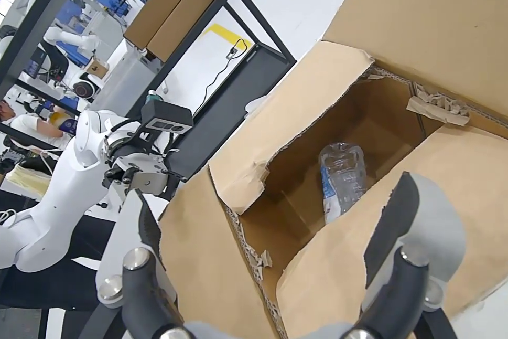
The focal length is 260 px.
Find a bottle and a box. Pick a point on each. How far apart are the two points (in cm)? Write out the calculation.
Bottle: pixel (342, 161), depth ~ 37.1 cm
Box: pixel (466, 71), depth ~ 18.7 cm
Difference in the image plane ~ 8.7 cm
Depth difference = 37.1 - 18.7 = 18.4 cm
Distance = sqrt(difference in the image plane**2 + depth difference**2) = sqrt(8.7**2 + 18.4**2) = 20.4 cm
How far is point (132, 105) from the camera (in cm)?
78.7
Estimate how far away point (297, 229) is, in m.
0.412
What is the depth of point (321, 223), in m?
0.395
